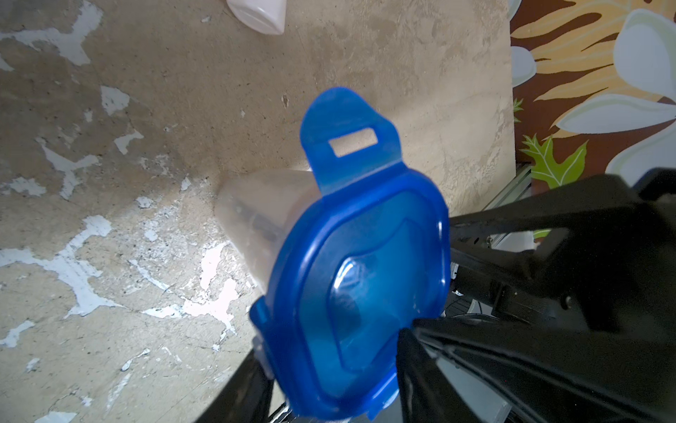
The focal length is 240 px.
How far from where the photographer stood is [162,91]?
0.157 m

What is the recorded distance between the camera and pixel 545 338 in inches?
2.86

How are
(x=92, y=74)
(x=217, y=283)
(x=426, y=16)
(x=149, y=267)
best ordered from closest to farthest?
(x=92, y=74)
(x=149, y=267)
(x=217, y=283)
(x=426, y=16)

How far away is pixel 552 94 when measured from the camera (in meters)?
0.437

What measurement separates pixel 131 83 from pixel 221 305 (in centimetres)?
15.9

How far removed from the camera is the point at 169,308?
17.6 centimetres

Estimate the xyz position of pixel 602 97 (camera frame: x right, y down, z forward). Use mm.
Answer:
(437, -171, 389)

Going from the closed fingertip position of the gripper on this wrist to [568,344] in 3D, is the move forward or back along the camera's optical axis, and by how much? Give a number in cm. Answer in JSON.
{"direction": "back", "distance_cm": 2.6}

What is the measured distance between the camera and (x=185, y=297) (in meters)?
0.180

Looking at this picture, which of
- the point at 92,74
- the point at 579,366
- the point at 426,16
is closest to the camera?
the point at 579,366

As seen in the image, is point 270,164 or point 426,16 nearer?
point 270,164

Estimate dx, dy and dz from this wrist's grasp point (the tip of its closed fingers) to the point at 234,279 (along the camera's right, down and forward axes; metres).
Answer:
(-0.085, 0.005, 0.104)

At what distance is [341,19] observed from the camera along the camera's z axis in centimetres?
22.1

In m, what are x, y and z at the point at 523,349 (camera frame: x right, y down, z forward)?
(0.057, 0.040, 0.073)

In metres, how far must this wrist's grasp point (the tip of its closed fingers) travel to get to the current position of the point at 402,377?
0.027

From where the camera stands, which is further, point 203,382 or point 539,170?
point 539,170

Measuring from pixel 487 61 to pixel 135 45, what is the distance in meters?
0.436

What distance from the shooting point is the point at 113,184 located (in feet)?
0.491

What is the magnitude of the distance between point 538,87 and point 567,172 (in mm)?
165

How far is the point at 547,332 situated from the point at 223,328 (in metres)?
0.212

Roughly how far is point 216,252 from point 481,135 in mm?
411

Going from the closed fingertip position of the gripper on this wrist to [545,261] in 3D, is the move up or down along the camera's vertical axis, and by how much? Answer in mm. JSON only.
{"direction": "up", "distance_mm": 27}

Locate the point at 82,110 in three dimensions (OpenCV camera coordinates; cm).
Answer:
(-14.8, -5.4, 13.8)

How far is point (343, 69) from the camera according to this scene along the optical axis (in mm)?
229

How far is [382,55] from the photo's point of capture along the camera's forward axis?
0.831 feet

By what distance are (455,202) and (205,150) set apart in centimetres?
34.5
